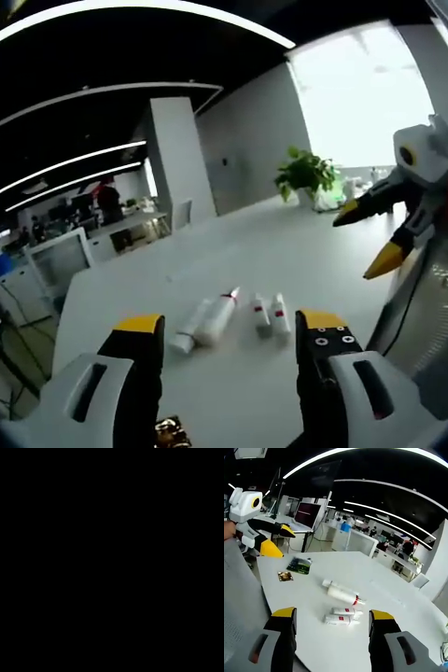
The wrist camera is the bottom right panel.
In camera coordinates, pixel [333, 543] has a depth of 330.8 centimeters.
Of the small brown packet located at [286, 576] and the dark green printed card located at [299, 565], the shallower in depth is the small brown packet.
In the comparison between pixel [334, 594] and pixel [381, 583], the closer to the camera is pixel [334, 594].
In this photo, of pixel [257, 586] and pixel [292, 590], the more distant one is pixel [292, 590].
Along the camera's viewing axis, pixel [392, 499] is 274.1 centimeters out.
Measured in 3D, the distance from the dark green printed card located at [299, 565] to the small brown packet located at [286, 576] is 12.2 centimeters.
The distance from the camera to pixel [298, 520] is 87.9 centimeters.
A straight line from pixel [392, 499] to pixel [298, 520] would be 367.3 centimeters long.
